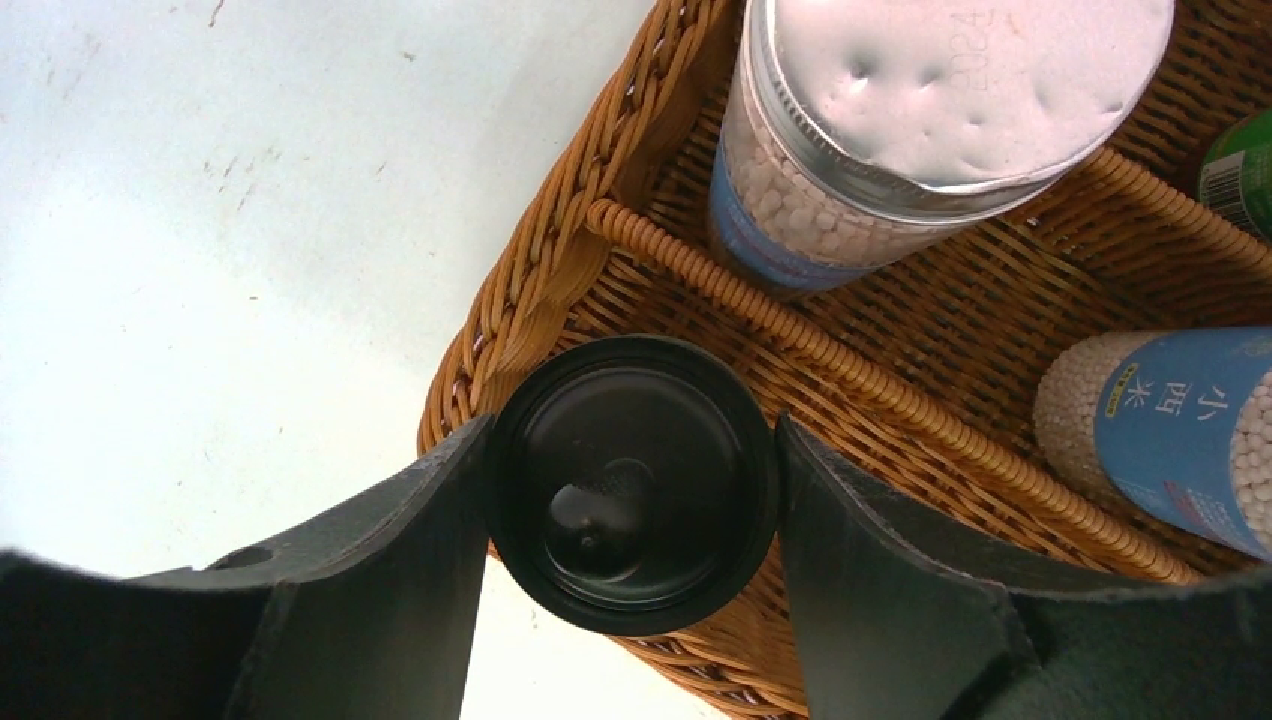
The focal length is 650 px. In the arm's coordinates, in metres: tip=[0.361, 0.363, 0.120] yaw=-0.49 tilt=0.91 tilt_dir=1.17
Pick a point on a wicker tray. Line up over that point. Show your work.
Wicker tray: pixel (1163, 266)
Where the gripper would land: (634, 433)
Offset right in the picture ≈ 0.162 m
Offset up in the picture ≈ 0.048 m
Picture right, in the arm's axes = (cos(yaw), sin(yaw)) = (cos(-0.49), sin(-0.49)) = (0.882, -0.471)
Picture up, in the arm's axes = (-sin(yaw), cos(yaw)) = (0.471, 0.882)
Move = offset right × picture right + offset up × picture up = 0.162 × (0.882, -0.471) + 0.048 × (0.471, 0.882) = (0.165, -0.034) m
Target = tip + move = (0.361, 0.363) + (0.165, -0.034) = (0.526, 0.329) m
Distance to move = √(0.165² + (-0.034)²) = 0.168 m
Lined up to begin with (within 0.02 m)? 0.168 ≥ 0.02, so no
